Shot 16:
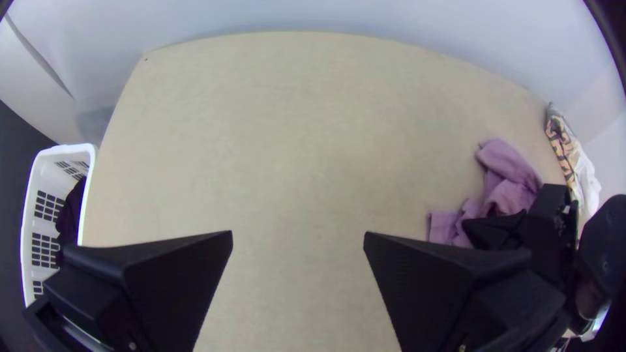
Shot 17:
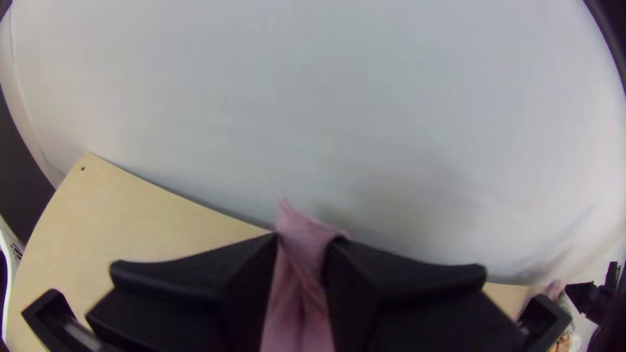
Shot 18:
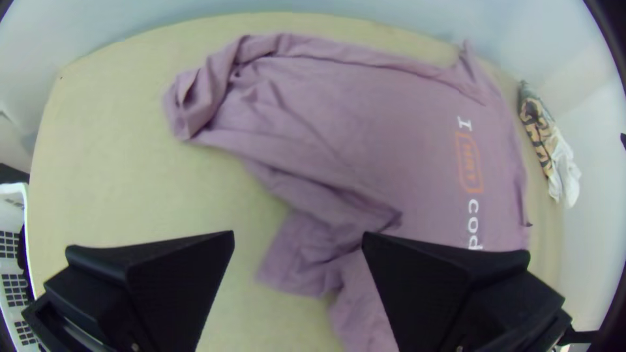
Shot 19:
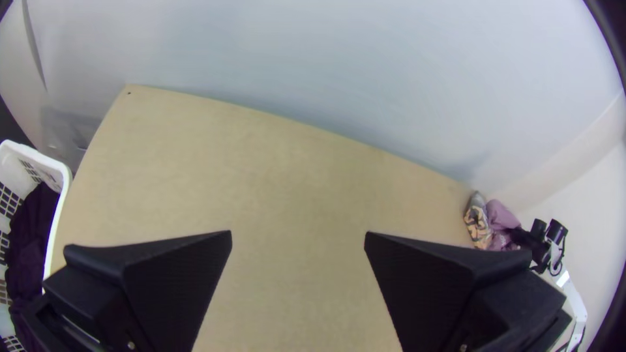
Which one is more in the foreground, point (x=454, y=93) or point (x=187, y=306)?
Point (x=187, y=306)
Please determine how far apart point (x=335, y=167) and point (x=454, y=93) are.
32.8 cm
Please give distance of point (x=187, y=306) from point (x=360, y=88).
44.4 cm
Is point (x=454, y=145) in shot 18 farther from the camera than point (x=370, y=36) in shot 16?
No
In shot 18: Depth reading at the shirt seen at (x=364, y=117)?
23.0 cm
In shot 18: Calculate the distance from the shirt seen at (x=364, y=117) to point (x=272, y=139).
10.4 cm
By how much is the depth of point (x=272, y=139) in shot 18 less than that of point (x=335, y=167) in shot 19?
23.4 cm
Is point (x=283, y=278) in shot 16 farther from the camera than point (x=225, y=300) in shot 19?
No
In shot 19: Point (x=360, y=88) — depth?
40.7 cm
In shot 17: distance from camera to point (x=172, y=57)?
12.5 cm
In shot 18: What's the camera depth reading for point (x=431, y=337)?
4.9 cm
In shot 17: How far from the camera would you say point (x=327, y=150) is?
16.4 cm
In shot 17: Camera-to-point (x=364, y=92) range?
12.8 cm
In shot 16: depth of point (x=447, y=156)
25.7 cm
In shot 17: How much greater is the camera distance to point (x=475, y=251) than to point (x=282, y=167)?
4.2 cm
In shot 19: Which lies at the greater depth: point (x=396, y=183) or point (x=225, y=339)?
Point (x=396, y=183)
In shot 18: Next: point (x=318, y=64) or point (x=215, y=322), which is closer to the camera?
Point (x=215, y=322)
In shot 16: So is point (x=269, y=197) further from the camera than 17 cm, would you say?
Yes
